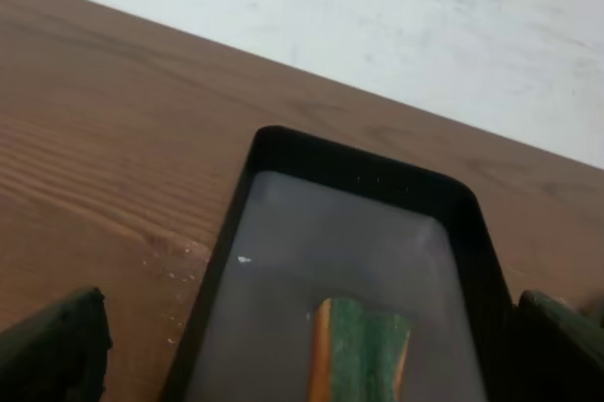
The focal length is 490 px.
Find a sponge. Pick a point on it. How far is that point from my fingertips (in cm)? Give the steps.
Where the fingertips would meet: pixel (306, 315), depth ≈ 9.5 cm
Sponge: pixel (355, 352), depth ≈ 26.2 cm
Forward = object depth - fingertip depth = 26.2 - 9.5 = 16.7 cm
Right of the fingertips ≈ 2.4 cm
Down from the fingertips ≈ 7.9 cm
Total distance = sqrt(forward^2 + right^2 + down^2) = sqrt(16.7^2 + 2.4^2 + 7.9^2) = 18.6 cm
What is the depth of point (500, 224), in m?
0.46
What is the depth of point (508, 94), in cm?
60.1
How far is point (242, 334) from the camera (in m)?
0.28
